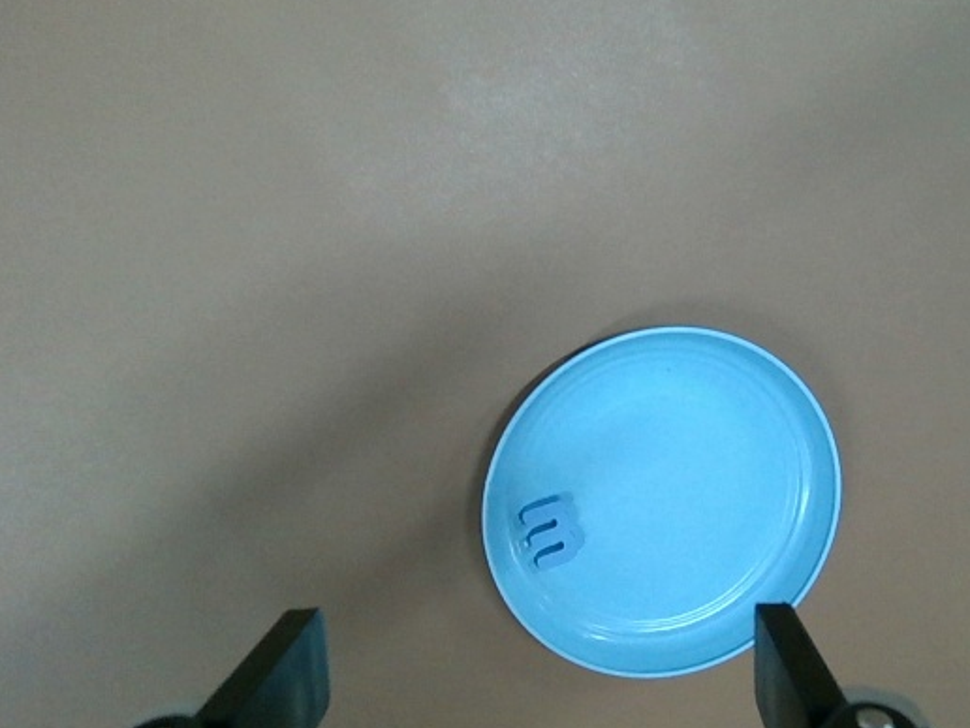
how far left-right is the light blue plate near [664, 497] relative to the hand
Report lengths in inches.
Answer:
Approximately 2.1 inches to the right.
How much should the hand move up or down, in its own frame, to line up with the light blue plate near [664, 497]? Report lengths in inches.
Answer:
Move 2.0 inches down.
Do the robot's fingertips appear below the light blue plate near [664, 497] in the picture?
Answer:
Yes.
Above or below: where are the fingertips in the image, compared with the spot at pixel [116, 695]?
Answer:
The fingertips appear above the spot at pixel [116, 695] in the image.
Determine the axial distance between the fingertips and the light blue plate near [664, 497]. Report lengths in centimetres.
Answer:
About 24.1 centimetres.
